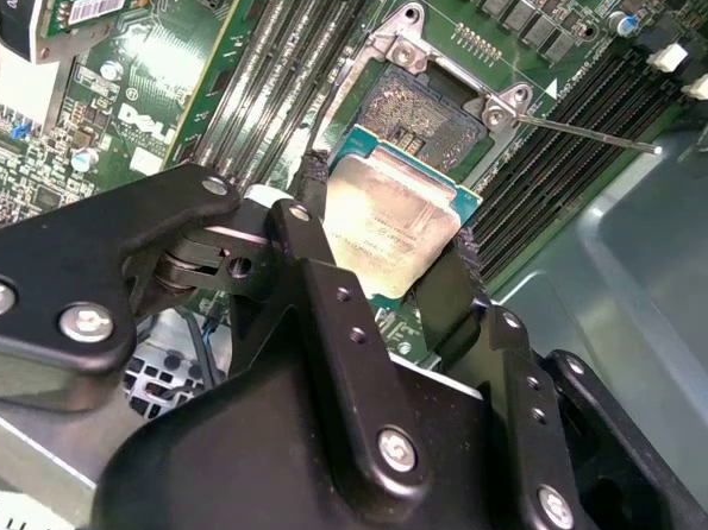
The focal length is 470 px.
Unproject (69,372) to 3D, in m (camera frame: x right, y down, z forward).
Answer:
(-0.034, 0.013, 0.055)

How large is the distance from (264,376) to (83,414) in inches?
0.95

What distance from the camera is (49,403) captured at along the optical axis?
0.058m

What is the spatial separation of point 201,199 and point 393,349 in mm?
204

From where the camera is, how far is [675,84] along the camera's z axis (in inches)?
7.11

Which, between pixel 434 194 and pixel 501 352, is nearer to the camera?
pixel 501 352

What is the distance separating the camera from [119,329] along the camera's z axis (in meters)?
0.062

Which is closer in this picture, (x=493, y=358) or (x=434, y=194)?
(x=493, y=358)

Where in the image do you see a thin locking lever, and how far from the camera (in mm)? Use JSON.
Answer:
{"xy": [596, 134], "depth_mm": 198}

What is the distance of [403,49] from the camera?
7.01 inches

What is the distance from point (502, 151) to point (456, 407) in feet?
0.492

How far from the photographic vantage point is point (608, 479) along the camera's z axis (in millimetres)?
94

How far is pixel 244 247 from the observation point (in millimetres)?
102

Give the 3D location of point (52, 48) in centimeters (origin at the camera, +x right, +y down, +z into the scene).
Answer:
(-8.6, -6.2, 13.0)

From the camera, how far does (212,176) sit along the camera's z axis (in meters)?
0.107

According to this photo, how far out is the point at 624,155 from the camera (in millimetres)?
209

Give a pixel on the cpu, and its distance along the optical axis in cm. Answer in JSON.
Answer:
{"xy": [396, 222], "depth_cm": 14.3}

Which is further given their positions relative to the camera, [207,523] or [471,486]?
[471,486]

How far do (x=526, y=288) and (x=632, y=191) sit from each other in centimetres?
6.5
